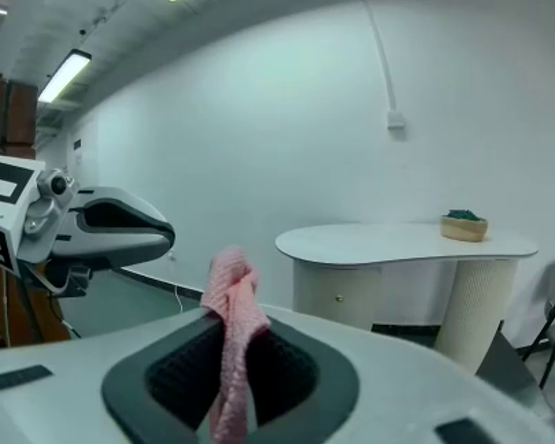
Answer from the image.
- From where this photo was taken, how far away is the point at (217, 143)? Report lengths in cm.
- 139.2 centimeters
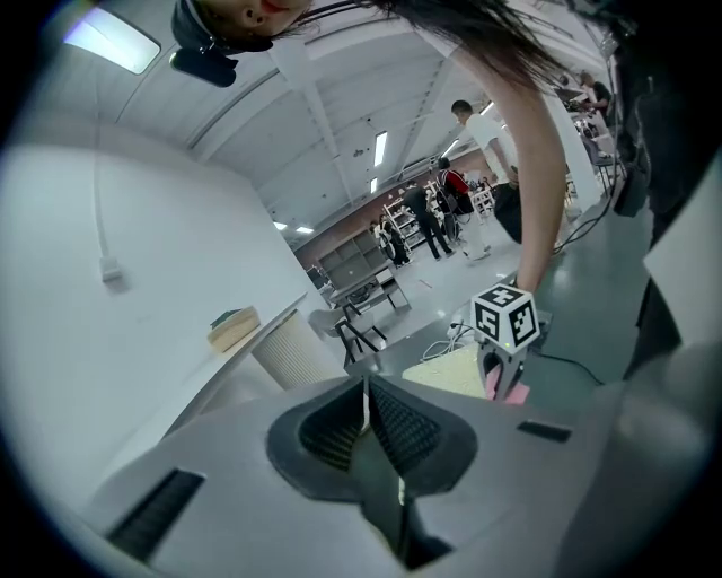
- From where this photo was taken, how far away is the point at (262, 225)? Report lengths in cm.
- 181.8 centimeters
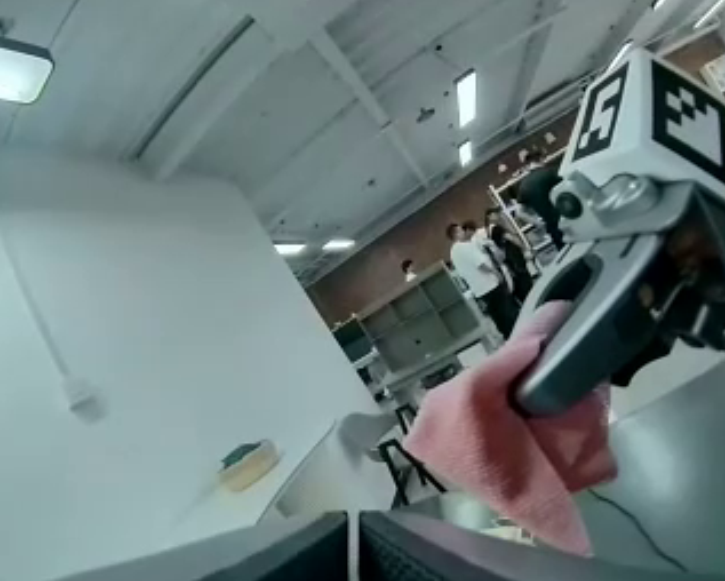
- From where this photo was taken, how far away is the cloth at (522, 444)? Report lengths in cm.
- 15.0 centimeters
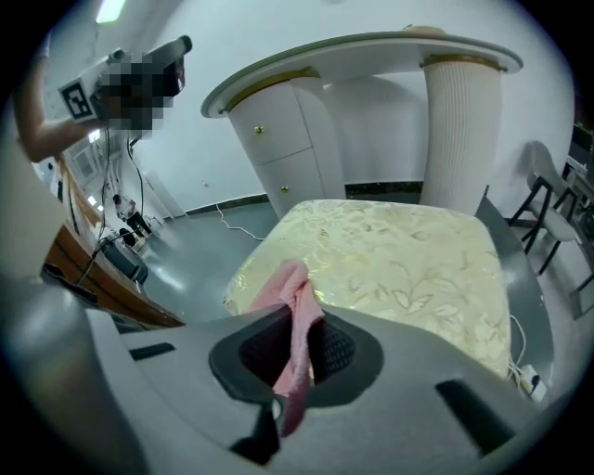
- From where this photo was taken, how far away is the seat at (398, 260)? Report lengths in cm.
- 13.2 centimeters
